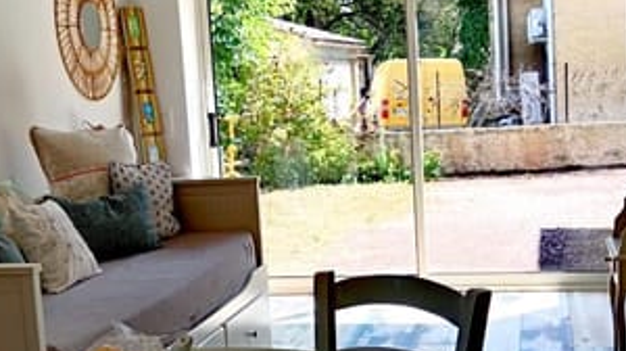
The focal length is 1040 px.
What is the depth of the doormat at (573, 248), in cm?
553.9
